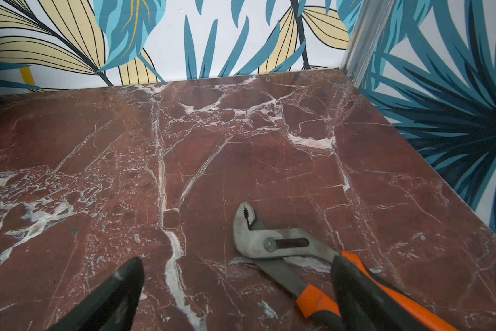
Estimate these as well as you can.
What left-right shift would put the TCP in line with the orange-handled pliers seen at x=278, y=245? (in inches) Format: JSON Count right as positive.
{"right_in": 1.4}
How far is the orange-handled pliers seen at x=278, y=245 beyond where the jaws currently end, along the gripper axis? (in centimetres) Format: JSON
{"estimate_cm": 5.7}
